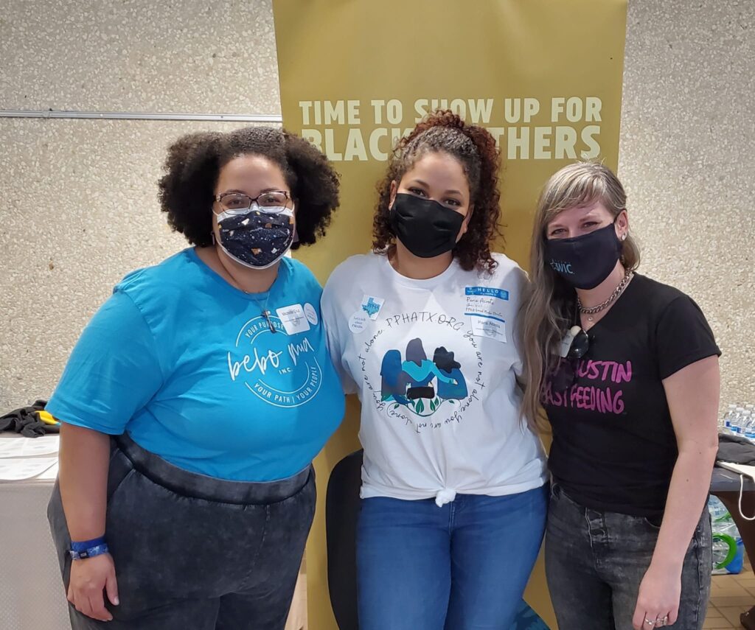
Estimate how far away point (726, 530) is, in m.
2.768
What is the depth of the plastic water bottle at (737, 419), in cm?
265.0
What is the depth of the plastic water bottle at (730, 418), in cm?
270.5
